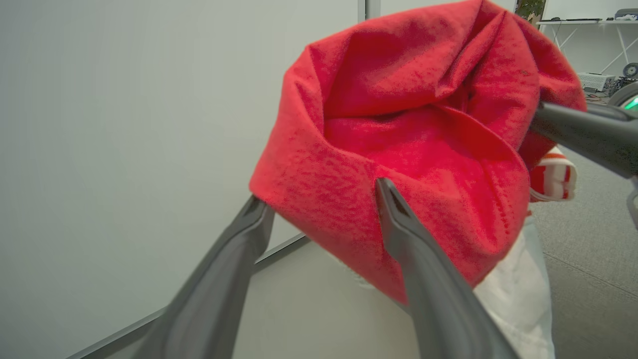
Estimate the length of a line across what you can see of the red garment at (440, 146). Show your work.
Physical size ≈ 12.1 cm
Endpoints: (307, 46), (526, 210)
Size in the image = √((526 − 307)² + (210 − 46)²) = 274 px
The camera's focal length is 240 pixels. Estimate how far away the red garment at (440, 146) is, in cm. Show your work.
Distance = focal length × physical size / size in the image = 240 × 12.1 / 274 = 10.6 cm
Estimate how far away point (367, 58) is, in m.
0.113
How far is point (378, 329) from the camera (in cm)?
57.2
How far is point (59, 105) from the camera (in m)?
0.346
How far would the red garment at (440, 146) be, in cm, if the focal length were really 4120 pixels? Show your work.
Distance = focal length × physical size / size in the image = 4120 × 12.1 / 274 = 181.9 cm
